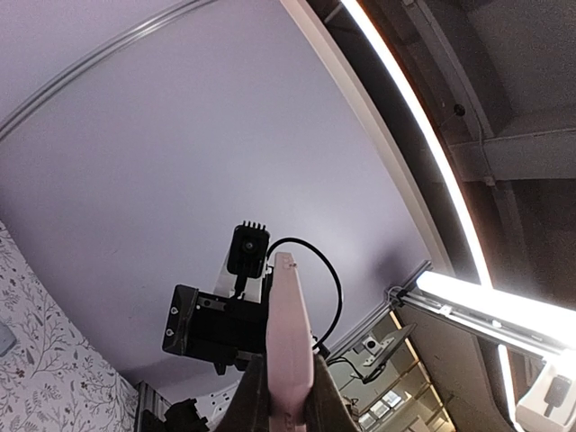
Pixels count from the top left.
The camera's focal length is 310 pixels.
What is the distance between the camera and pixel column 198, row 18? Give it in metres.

0.675 metres.

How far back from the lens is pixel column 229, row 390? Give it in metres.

0.540 metres.

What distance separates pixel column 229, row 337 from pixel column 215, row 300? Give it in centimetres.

4.1 centimetres.

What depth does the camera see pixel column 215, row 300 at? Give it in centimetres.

29.7 centimetres.

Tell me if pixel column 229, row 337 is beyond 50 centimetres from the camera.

Nope.

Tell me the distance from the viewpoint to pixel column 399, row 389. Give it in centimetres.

457.2 centimetres.

